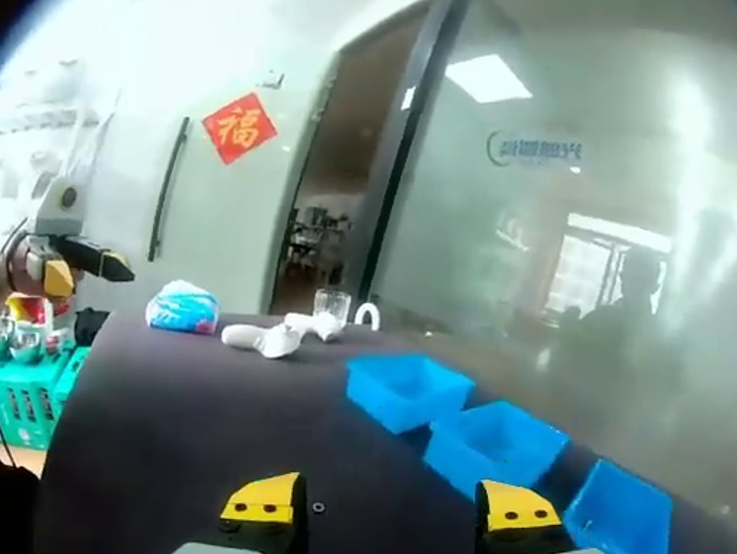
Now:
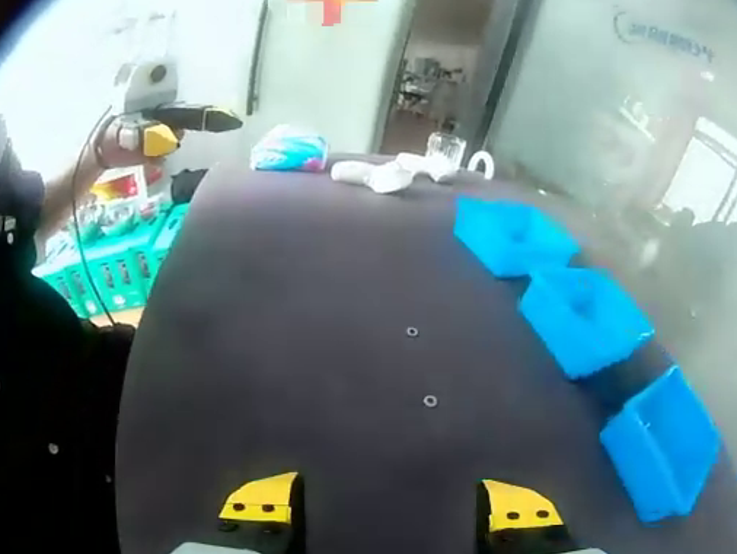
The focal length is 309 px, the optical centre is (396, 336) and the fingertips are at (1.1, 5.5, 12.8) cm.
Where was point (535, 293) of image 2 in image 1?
[438, 444]
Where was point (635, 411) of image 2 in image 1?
[574, 519]
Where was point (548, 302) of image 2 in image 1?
[453, 449]
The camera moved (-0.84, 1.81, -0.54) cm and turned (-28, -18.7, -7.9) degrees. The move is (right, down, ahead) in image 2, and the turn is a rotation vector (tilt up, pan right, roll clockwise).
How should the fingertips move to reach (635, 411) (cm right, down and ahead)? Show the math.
Same point in image 1: (574, 519)
Lens distortion: too large to triangulate
Depth ≈ 20.0 cm
Right of the camera ≈ 20.4 cm
Down from the camera ≈ 6.5 cm
From the fingertips = (right, down, depth) − fingertips = (20.4, 6.5, 20.0) − (1.1, 5.5, 12.8) = (19.3, 1.0, 7.2) cm
If I closed now, would that point be between the fingertips? no
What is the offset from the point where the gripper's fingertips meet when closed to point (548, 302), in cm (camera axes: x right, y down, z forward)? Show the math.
Same point in image 1: (453, 449)
Lens distortion: small
Corrected for the turn = (453, 449) rotated by (28, 18.7, 7.9) degrees = (555, 310)
Disparity in y = 310 − 302 = 8 px, too small to triangulate
Depth ≈ 29.2 cm
Right of the camera ≈ 15.7 cm
Down from the camera ≈ -3.5 cm
From the fingertips = (right, down, depth) − fingertips = (15.7, -3.5, 29.2) − (1.1, 5.5, 12.8) = (14.6, -9.0, 16.4) cm
If I closed now, would that point be between the fingertips? no
